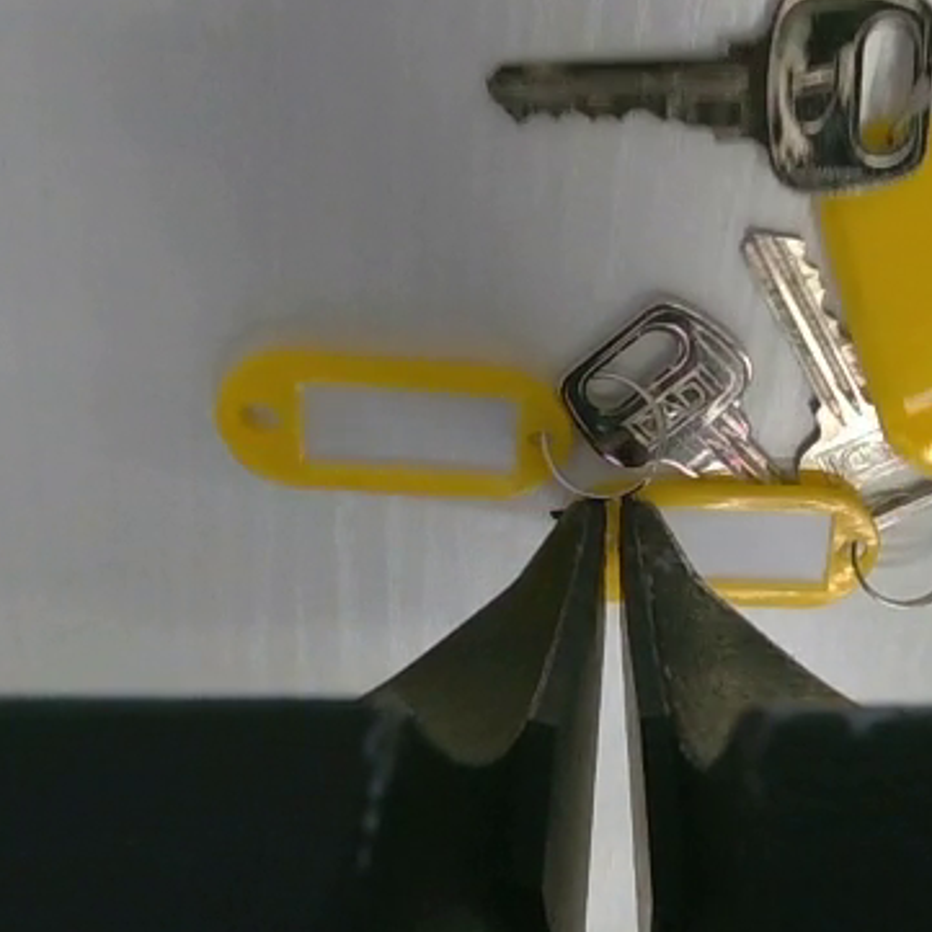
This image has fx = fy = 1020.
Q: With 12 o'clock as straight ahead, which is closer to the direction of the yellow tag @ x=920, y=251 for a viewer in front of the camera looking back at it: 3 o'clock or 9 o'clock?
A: 9 o'clock
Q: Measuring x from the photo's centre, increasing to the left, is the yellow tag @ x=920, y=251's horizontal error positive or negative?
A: negative
